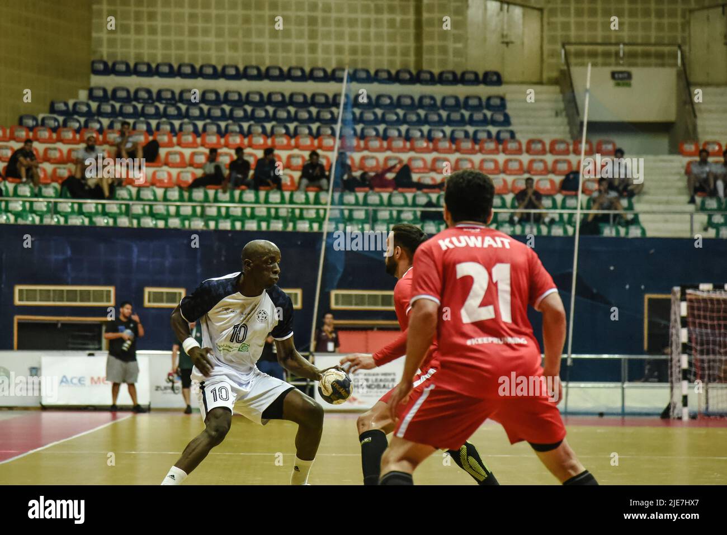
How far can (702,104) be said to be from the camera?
1062 inches

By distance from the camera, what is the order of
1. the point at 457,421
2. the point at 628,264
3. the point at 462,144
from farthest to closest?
the point at 462,144
the point at 628,264
the point at 457,421

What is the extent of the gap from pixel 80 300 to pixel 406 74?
12.6m

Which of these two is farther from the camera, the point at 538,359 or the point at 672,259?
the point at 672,259

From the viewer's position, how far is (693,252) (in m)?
19.2

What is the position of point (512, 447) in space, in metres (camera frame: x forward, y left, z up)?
(11.62, -1.92, -2.32)

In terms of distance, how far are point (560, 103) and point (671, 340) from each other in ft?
37.5

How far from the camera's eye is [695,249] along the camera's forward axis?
19.2 metres

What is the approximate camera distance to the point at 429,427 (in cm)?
436

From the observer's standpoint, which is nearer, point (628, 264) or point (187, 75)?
point (628, 264)

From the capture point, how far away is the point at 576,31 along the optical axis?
93.4ft

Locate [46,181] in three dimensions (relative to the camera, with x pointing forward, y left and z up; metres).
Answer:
(21.48, 7.54, 2.03)

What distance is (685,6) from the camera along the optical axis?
93.2 ft

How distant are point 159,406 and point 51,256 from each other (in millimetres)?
4320

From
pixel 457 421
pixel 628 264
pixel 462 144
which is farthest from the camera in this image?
pixel 462 144

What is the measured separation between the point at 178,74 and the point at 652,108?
46.6 ft

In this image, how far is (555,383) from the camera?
5.12 m

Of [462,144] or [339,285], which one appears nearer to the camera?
[339,285]

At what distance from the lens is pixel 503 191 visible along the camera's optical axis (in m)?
21.7

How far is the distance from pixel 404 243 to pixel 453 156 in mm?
17284

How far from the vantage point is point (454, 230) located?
15.0ft

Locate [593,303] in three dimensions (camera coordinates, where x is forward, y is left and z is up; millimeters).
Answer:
(18984, -4833, -763)
